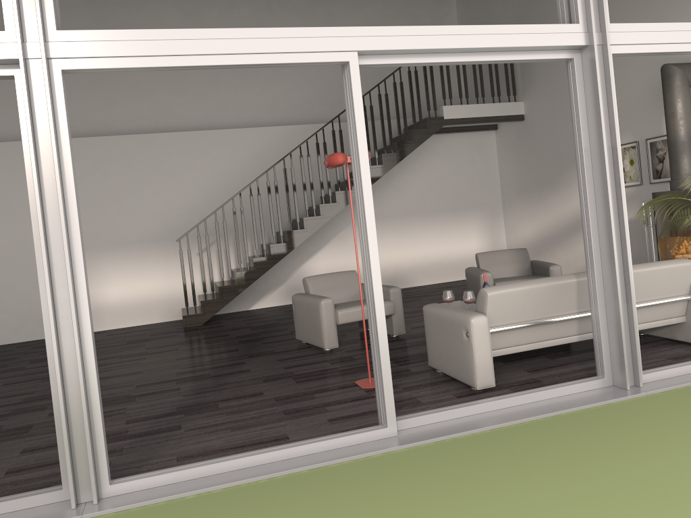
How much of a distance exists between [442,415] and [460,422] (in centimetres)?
11

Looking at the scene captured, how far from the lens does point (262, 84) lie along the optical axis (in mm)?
10981

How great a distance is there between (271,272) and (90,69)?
713 centimetres

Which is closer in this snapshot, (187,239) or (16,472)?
(16,472)

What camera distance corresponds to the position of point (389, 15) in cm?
1168

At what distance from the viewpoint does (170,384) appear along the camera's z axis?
5.30m

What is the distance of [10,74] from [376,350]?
240 cm

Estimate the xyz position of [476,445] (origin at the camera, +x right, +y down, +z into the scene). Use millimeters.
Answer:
(702, 1127, 3214)

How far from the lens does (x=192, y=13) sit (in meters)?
10.7

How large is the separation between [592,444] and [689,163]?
4521 mm

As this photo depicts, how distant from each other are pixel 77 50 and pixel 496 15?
921 cm

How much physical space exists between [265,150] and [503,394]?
22.6ft

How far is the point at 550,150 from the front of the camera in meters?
9.60

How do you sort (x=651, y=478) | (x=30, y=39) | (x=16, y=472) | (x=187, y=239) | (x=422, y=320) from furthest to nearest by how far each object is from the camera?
(x=187, y=239)
(x=422, y=320)
(x=16, y=472)
(x=30, y=39)
(x=651, y=478)

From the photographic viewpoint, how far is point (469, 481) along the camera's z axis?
2.79m

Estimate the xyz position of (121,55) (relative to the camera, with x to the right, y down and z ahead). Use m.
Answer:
(-1.13, -0.91, 3.02)

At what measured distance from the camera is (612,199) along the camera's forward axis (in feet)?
12.6

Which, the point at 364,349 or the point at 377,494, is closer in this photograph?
the point at 377,494

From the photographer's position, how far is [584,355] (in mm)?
4805

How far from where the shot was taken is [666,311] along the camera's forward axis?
4.67 metres

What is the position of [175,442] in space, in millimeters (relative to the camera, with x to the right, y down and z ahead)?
(-1072, 1303, 3777)

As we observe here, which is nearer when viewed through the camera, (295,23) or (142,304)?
(142,304)

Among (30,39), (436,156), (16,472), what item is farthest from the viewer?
(436,156)
